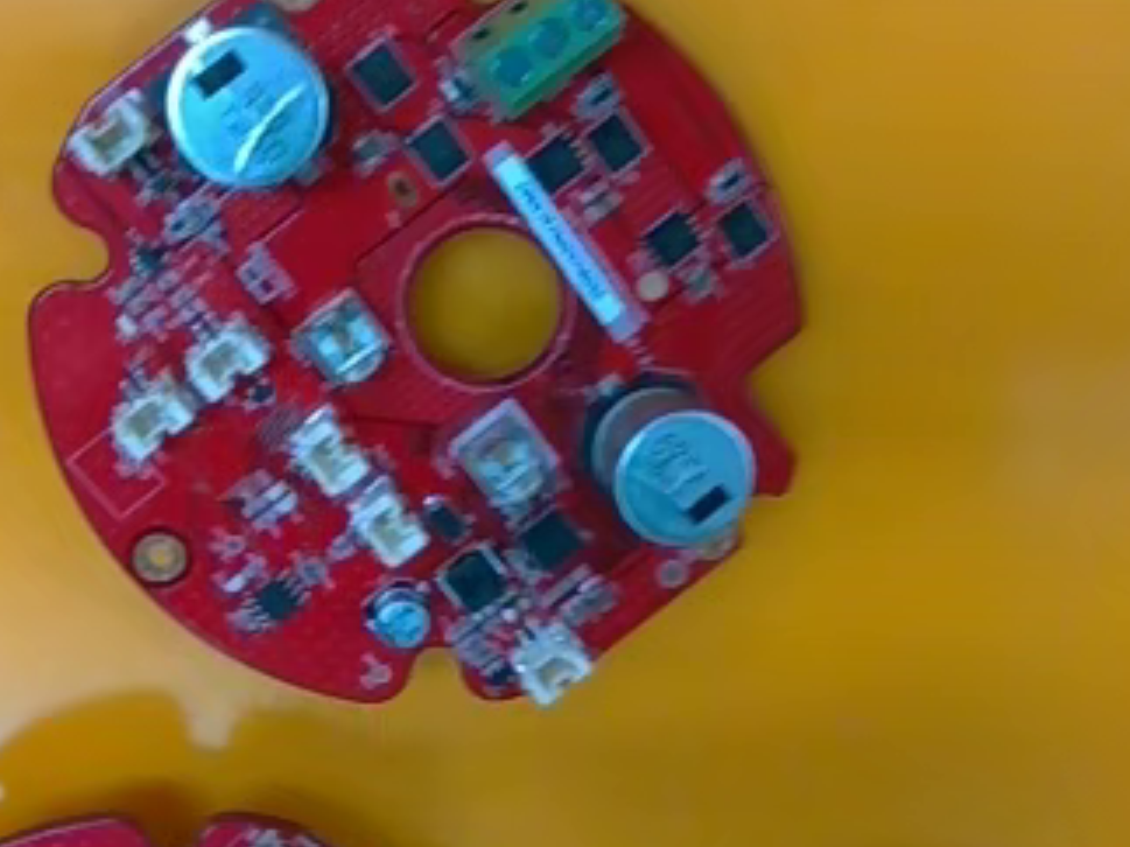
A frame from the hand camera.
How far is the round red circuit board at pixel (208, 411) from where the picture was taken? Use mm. Its depth is about 163 mm.
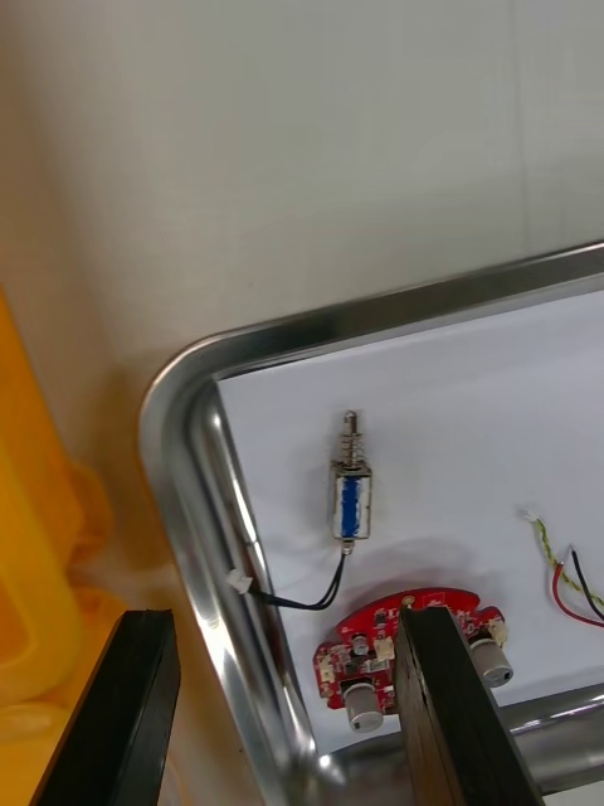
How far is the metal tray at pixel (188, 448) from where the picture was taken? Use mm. Its depth is about 183 mm.
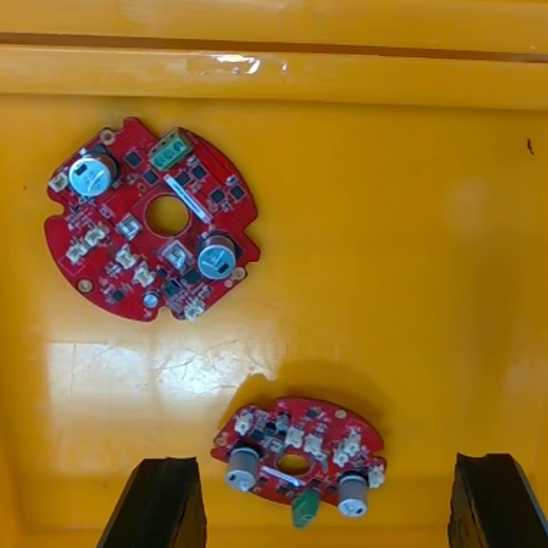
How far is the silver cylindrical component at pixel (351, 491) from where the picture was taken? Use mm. Its depth is about 305 mm.
